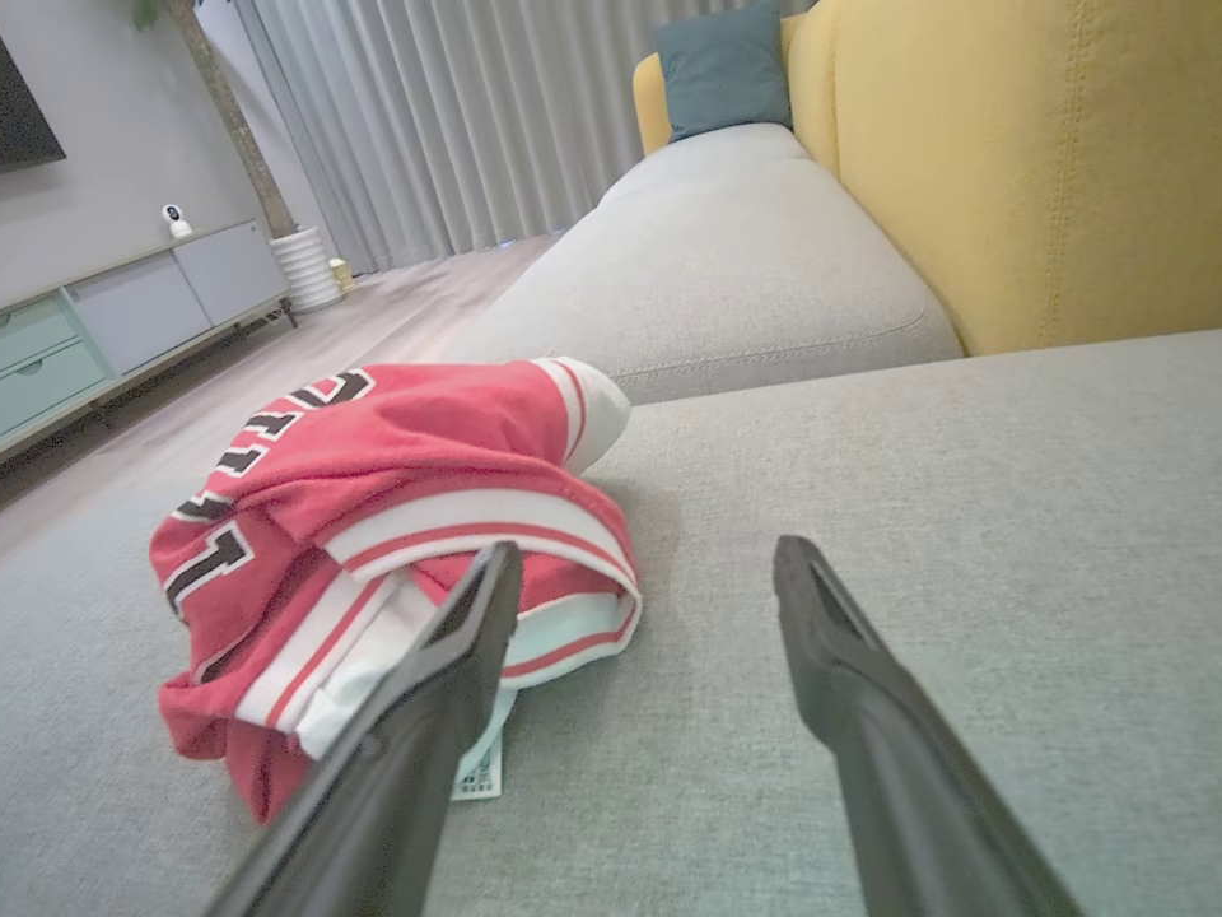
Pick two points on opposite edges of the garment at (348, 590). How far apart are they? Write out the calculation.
Real size ≈ 13.7 cm
Endpoints: (167, 602), (636, 573)
Size in pixels = √((636 − 167)² + (602 − 573)²) = 470 px
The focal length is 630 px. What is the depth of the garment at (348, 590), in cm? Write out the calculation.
Depth = focal length × real size ÷ size in pixels = 630 × 13.7 ÷ 470 = 18.4 cm
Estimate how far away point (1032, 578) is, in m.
0.20
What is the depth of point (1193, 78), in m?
0.35
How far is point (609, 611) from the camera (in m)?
0.20
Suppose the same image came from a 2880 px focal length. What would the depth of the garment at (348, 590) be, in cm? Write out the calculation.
Depth = focal length × real size ÷ size in pixels = 2880 × 13.7 ÷ 470 = 83.9 cm
